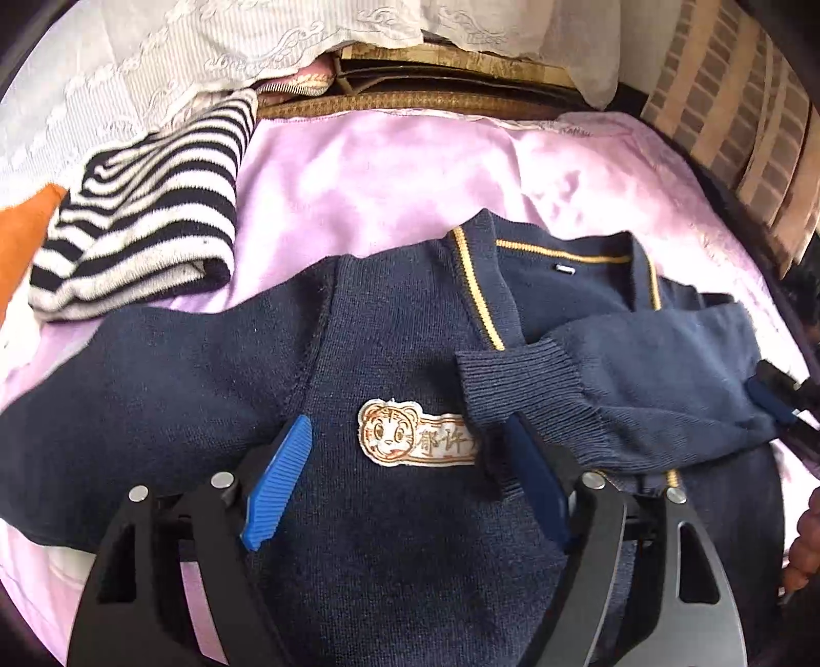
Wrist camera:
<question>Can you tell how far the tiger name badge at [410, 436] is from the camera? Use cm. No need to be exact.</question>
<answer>Around 11 centimeters.</answer>
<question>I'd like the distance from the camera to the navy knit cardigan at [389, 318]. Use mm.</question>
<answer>Around 141 millimeters.</answer>
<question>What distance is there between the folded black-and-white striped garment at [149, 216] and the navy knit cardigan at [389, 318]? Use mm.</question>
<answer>Around 166 millimeters.</answer>
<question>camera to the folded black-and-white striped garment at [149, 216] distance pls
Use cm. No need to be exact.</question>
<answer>Around 14 centimeters.</answer>
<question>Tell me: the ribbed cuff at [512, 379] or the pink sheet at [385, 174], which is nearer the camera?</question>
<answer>The ribbed cuff.</answer>
